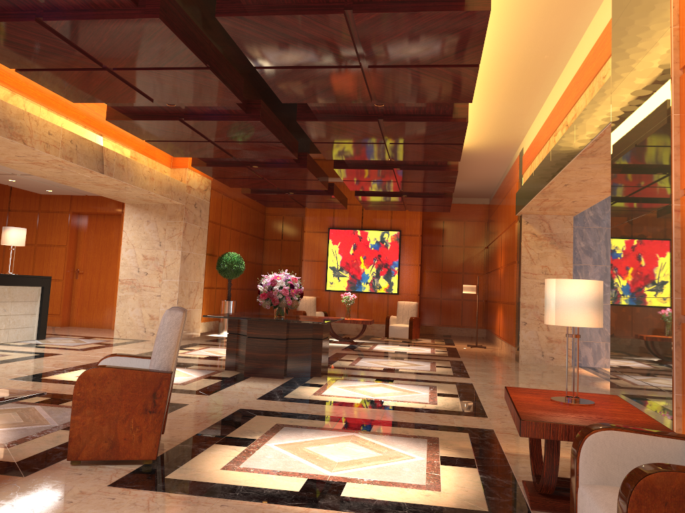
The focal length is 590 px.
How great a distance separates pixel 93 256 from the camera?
46.1 ft

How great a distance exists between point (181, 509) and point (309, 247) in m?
13.5

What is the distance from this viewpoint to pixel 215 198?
1461cm

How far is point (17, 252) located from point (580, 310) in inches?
545

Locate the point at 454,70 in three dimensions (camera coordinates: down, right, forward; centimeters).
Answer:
(-155, 107, 565)

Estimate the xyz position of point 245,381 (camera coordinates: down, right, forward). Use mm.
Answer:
(1791, -1166, 7152)

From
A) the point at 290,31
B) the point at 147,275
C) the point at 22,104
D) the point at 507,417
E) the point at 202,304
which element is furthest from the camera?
the point at 202,304

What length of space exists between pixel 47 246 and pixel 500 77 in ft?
36.1

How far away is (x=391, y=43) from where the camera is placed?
5.12m

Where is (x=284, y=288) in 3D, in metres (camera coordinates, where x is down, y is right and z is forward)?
(0.76, -0.78, 7.99)

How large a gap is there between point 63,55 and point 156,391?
3.76 metres

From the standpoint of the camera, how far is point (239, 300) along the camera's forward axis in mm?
16641

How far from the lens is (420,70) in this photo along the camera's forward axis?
569 centimetres

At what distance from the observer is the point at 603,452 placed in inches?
100.0

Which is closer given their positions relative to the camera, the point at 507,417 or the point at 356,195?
the point at 507,417

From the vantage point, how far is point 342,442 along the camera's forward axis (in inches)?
176

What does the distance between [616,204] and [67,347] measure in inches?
340

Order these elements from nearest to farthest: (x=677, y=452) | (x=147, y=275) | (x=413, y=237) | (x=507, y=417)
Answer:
(x=677, y=452) < (x=507, y=417) < (x=147, y=275) < (x=413, y=237)

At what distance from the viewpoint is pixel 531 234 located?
1096 cm

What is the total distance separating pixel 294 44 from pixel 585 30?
3501 millimetres

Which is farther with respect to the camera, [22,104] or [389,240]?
[389,240]

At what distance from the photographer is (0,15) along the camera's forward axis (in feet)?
16.6

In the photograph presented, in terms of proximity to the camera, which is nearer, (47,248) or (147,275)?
(147,275)
